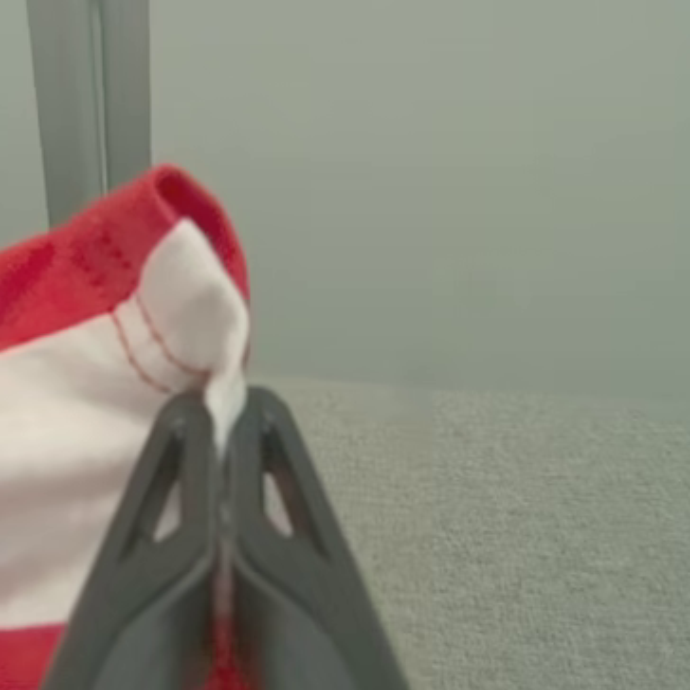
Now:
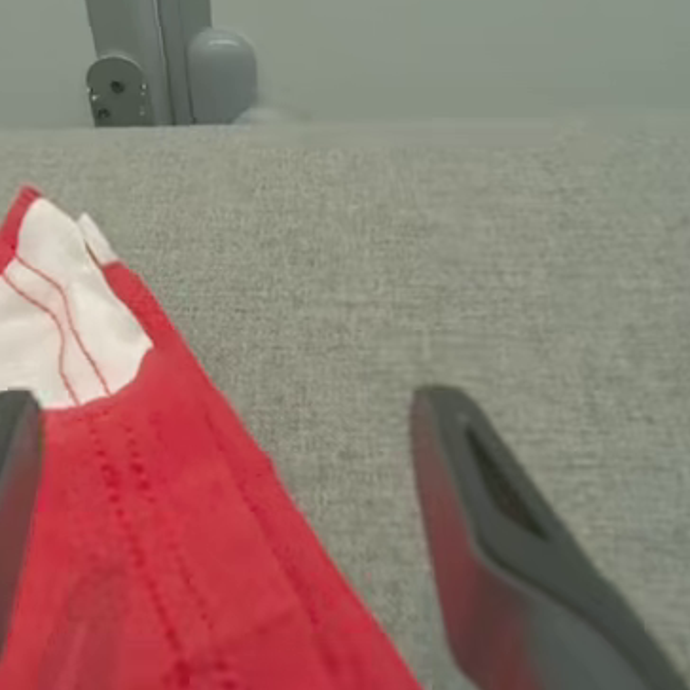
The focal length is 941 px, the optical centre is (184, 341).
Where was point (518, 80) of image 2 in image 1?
[395, 345]
